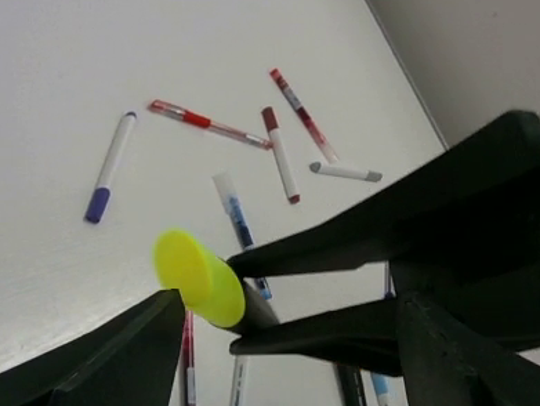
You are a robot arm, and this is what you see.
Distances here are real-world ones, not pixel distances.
What is the Euclidean distance between pixel (x=229, y=275) and pixel (x=253, y=194)? 17.1 inches
From the viewpoint of this shot, is pixel (x=253, y=194) under 12 inches away? No
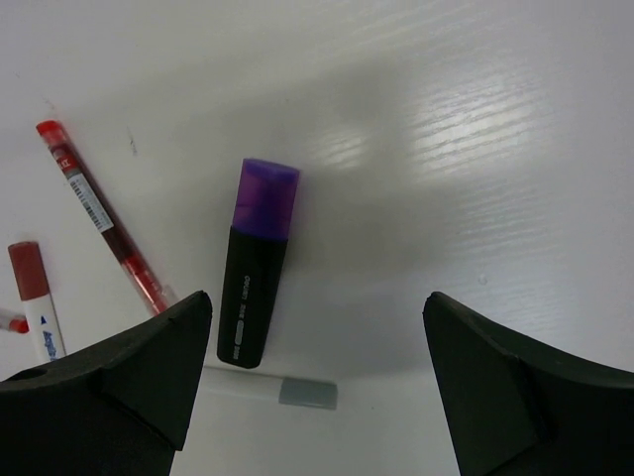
What is the Euclidean distance between pixel (x=295, y=22) and pixel (x=178, y=273)? 5.2 inches
From the viewpoint of this shot, is pixel (x=174, y=430) under 9 inches away? Yes
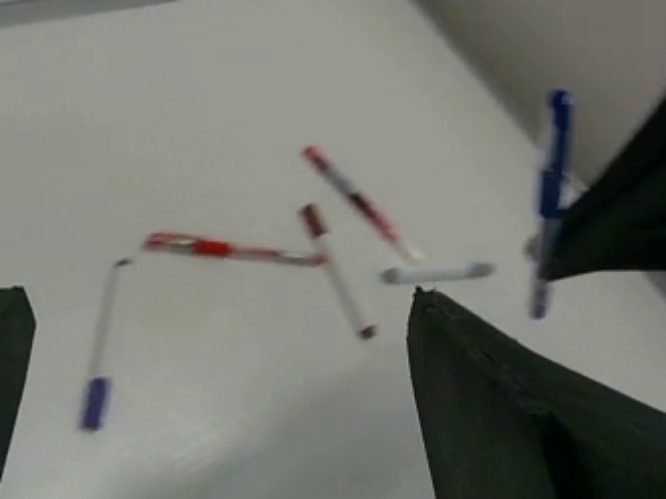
What is the Euclidean distance between pixel (x=455, y=9) and pixel (x=190, y=385)? 26.9 inches
From the viewpoint of this shot, is pixel (x=614, y=308) under 60 inches away? Yes
